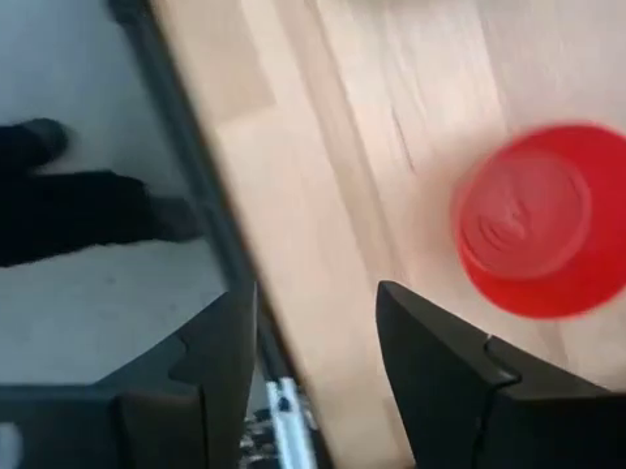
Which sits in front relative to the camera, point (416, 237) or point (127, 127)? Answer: Of point (416, 237) and point (127, 127), the lower depth value goes to point (416, 237).
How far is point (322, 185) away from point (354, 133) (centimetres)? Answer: In the real scene, point (322, 185) and point (354, 133) are separated by 4.2 centimeters, point to point.
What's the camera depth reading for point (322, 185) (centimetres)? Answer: Point (322, 185) appears at a camera distance of 30.3 centimeters.
